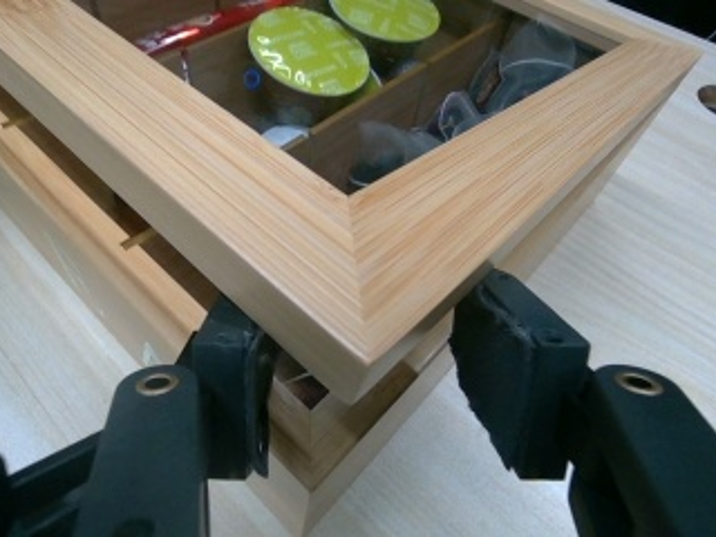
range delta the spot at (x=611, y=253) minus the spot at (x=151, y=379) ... 0.188 m
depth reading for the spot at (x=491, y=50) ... 0.234 m
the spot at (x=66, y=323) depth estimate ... 0.191 m
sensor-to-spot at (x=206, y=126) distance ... 0.091 m
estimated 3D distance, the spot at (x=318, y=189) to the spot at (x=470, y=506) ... 0.137 m
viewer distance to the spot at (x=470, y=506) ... 0.171 m
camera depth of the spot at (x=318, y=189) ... 0.086 m
